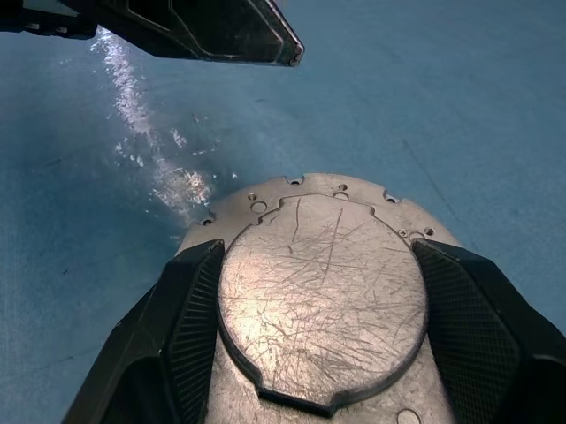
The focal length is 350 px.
Where along the depth axis is the lid at (322, 296), counting from the camera?
Approximately 3.5 inches.
camera to the spot at pixel (215, 281) distance pls
Its depth is about 3.5 inches.
Compute the depth of the spot at pixel (269, 160) in camera coordinates.
Somewhere near 7.7 inches.
Can you estimate how far the lid at (322, 296) is from the spot at pixel (335, 187)?
It's about 1.7 inches.
Need the farther of the spot at pixel (23, 330) and the spot at pixel (455, 369) from the camera.
My answer is the spot at pixel (23, 330).
Okay, the spot at pixel (335, 187) versus the spot at pixel (76, 199): which one's closer to the camera?
the spot at pixel (335, 187)
I need the actual distance from the spot at pixel (76, 199) to the spot at pixel (269, 160), not the on-screen one.
About 4.0 inches, straight-line.
